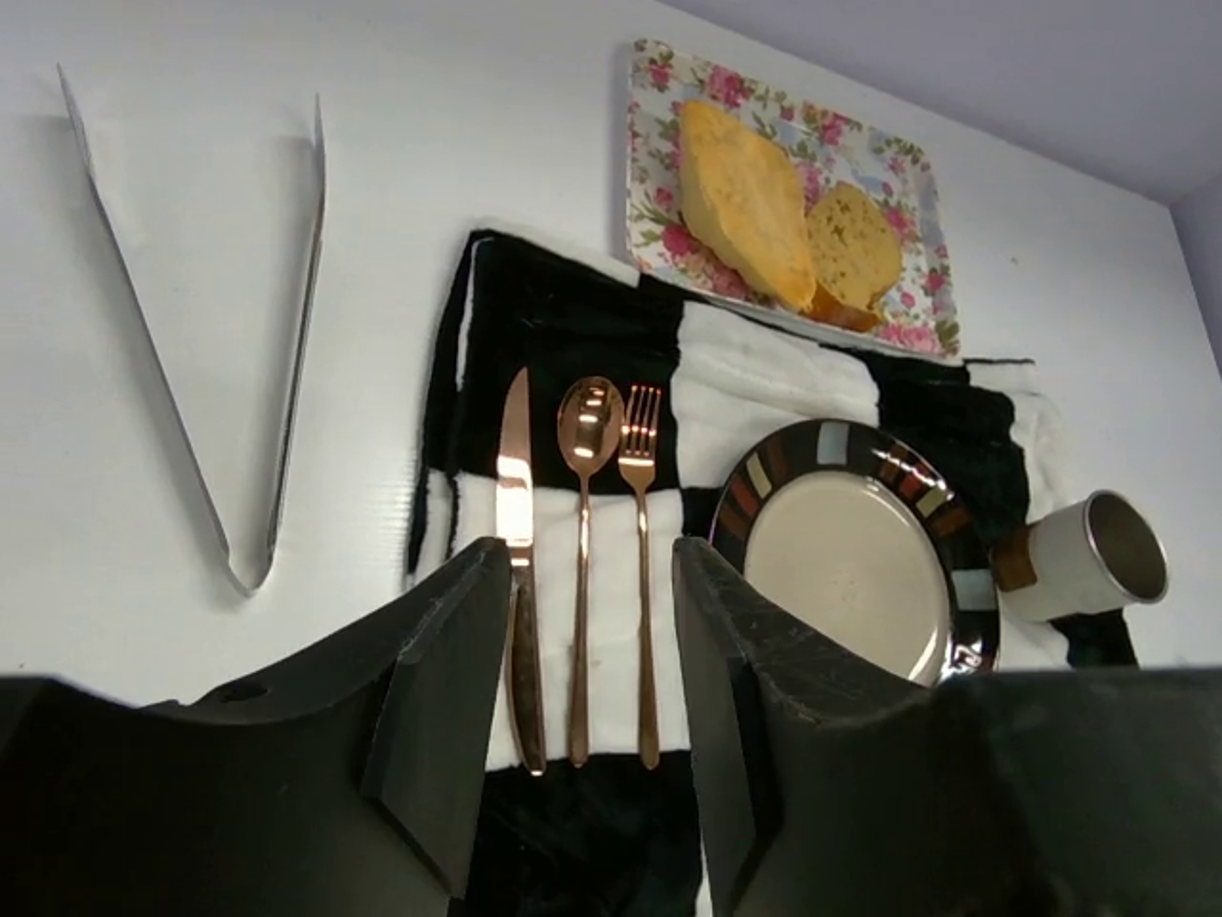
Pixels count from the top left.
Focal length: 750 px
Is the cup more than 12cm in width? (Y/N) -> N
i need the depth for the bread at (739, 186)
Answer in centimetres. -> 49.1cm
